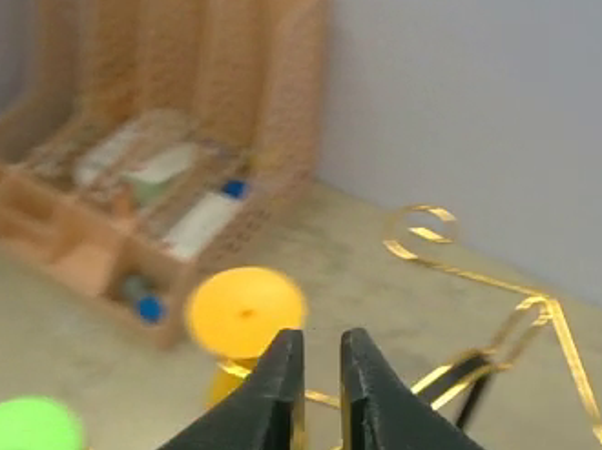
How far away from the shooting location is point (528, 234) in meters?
0.83

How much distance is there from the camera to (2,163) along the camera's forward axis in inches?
35.09

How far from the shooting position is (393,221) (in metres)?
0.89

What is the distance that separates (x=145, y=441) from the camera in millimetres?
700

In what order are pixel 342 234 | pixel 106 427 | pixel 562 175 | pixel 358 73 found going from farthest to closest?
pixel 342 234 > pixel 358 73 > pixel 562 175 > pixel 106 427

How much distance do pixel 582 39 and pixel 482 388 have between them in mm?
347

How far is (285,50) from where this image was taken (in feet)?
2.45

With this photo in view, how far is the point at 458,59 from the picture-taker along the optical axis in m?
0.74

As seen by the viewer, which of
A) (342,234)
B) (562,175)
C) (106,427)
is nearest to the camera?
(106,427)

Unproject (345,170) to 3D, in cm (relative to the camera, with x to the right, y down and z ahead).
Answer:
(5.8, -6.9, 92.2)

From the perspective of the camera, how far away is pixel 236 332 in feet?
1.50

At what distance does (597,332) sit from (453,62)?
0.35 meters

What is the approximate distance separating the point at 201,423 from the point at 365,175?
0.82m

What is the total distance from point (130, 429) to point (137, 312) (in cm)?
12.9

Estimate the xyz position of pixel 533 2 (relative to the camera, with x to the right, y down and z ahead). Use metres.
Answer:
(0.214, -0.204, 0.661)

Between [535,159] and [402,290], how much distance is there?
212 mm

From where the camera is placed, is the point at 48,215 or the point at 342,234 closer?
the point at 48,215

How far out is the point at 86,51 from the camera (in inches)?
33.60

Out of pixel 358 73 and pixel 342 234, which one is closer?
pixel 358 73

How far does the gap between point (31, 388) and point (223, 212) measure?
286 millimetres

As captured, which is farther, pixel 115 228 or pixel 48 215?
pixel 48 215

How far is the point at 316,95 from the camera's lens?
85.2 cm

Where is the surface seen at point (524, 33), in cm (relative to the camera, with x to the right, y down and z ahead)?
(21.3, -18.2, 68.4)
